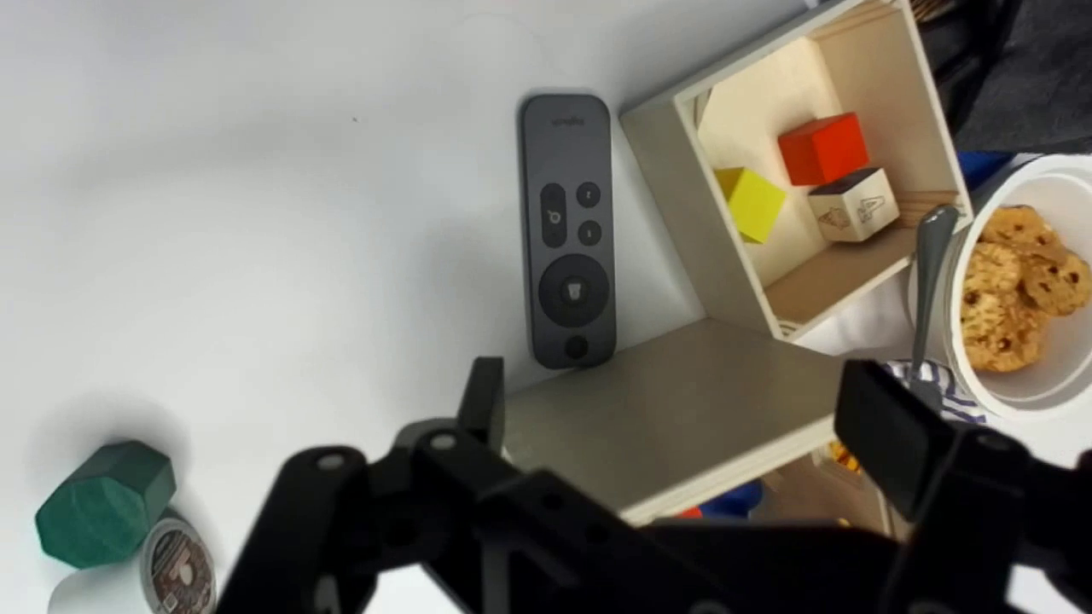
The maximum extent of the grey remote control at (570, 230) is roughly 14 cm.
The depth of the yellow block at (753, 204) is 32 cm.
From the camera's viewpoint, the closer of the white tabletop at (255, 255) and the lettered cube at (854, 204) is the white tabletop.
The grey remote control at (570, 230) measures 5 cm across.
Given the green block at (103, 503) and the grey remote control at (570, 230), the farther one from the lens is the grey remote control.
